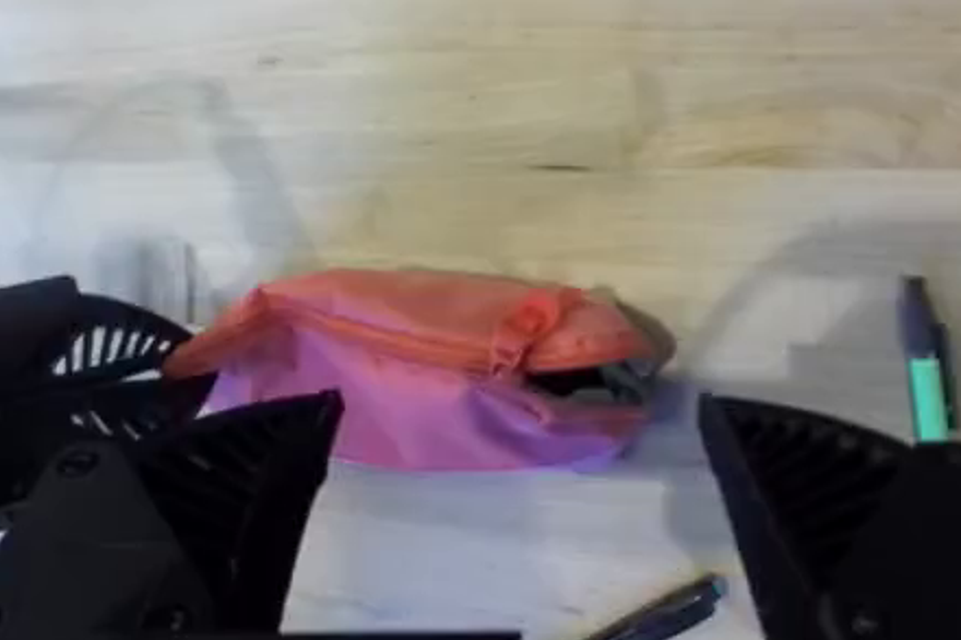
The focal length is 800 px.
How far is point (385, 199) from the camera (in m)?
0.409
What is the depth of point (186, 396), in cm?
35.3
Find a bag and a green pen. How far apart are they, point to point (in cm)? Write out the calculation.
Bag: pixel (490, 370), depth ≈ 29.8 cm
Green pen: pixel (922, 328), depth ≈ 32.2 cm
Offset across the image ≈ 17.4 cm
Depth offset = 32.2 − 29.8 = 2.4 cm
Straight-line distance = √(offset across the image² + depth offset²) = √(17.4² + 2.4²) = 17.6 cm
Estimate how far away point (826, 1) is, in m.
0.340
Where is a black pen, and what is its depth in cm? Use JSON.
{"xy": [684, 608], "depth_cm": 35.4}
